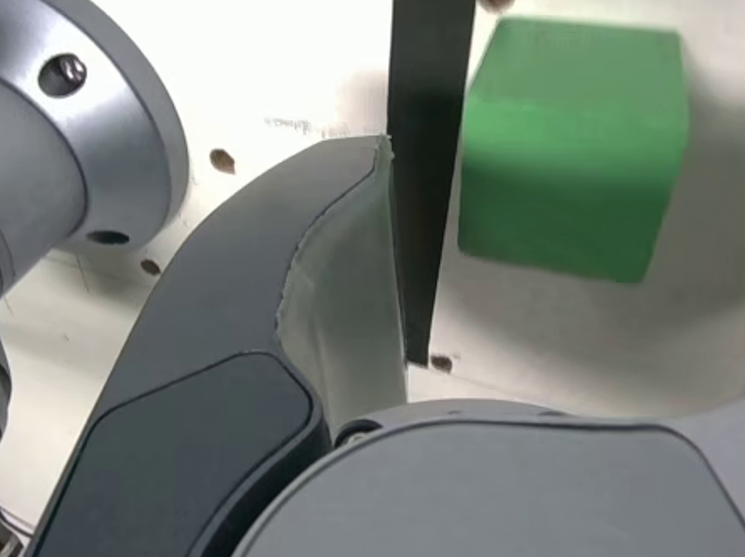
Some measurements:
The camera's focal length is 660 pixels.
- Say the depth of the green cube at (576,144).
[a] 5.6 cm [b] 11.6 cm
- [b] 11.6 cm
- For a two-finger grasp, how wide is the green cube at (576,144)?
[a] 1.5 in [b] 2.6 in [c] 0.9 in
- [a] 1.5 in
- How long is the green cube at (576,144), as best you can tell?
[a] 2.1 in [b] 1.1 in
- [a] 2.1 in
